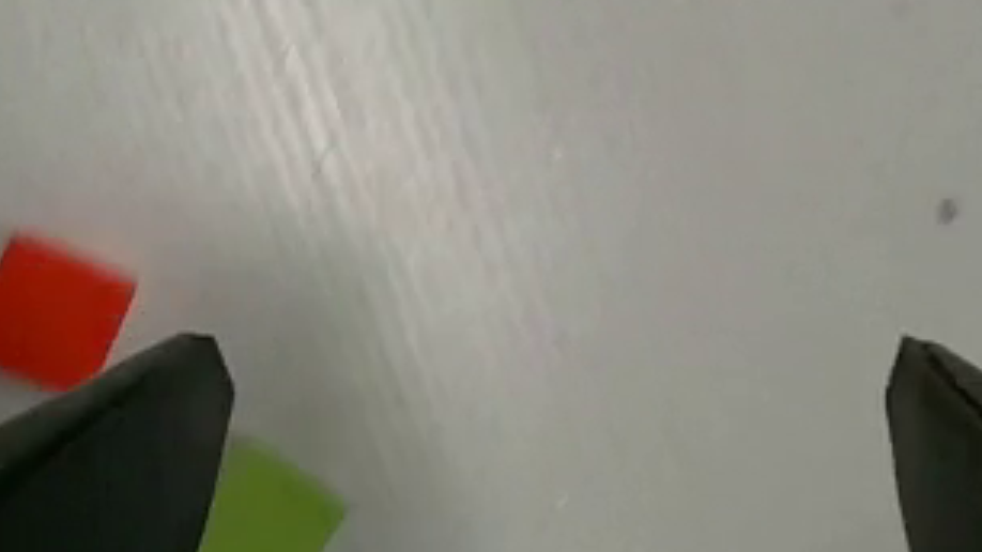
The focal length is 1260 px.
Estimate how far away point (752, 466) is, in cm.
32.0
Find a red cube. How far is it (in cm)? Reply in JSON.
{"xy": [52, 306], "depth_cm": 23.5}
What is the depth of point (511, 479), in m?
0.296
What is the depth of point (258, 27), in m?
0.271
